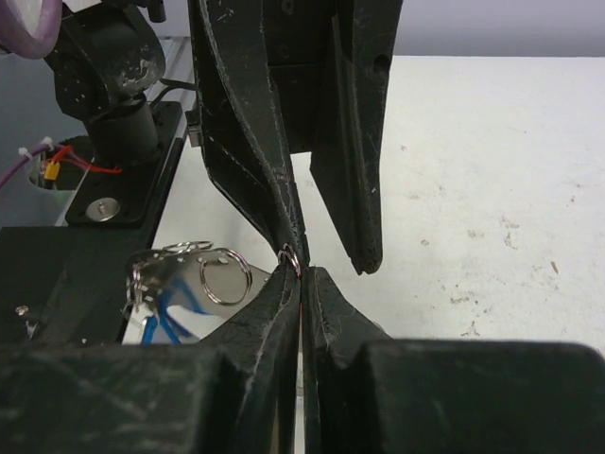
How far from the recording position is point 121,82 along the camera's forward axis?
1.115 feet

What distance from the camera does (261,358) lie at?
68 millimetres

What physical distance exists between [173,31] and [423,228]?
1.673ft

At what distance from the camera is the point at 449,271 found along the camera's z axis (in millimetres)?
341

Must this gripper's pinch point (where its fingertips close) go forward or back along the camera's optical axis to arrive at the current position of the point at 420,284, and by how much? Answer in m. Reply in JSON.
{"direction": "forward", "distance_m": 0.183}

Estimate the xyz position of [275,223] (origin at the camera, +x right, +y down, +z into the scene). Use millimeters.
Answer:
(-11, -1, 165)

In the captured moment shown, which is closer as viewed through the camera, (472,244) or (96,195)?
(472,244)

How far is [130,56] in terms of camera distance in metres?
0.340

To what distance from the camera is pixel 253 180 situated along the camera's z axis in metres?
0.178

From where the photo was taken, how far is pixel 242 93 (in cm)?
14.2

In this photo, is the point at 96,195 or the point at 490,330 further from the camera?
the point at 96,195

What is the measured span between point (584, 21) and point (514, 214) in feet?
1.459

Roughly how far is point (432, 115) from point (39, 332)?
45.8 centimetres

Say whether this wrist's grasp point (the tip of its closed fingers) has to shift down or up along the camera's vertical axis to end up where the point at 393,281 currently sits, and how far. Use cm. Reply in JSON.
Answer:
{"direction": "down", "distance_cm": 2.6}

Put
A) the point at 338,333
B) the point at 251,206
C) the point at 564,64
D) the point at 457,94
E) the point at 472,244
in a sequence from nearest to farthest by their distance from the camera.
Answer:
the point at 338,333, the point at 251,206, the point at 472,244, the point at 457,94, the point at 564,64

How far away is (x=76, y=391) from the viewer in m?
0.032

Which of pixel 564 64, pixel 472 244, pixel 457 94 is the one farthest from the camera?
pixel 564 64

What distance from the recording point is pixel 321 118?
0.590ft

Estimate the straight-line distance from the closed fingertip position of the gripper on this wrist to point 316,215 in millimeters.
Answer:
238

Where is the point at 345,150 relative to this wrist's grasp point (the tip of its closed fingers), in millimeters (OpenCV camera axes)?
(17, -47, 9)

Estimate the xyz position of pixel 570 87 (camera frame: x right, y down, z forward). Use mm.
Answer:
(370, -192, 554)

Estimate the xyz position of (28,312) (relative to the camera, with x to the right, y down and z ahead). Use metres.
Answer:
(-0.207, 0.065, 0.310)

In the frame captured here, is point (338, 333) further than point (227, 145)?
No

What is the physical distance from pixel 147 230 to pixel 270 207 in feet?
0.766

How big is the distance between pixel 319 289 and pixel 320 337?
1.26 inches

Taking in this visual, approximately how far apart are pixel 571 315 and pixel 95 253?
15.29 inches

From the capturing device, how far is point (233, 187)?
0.600ft
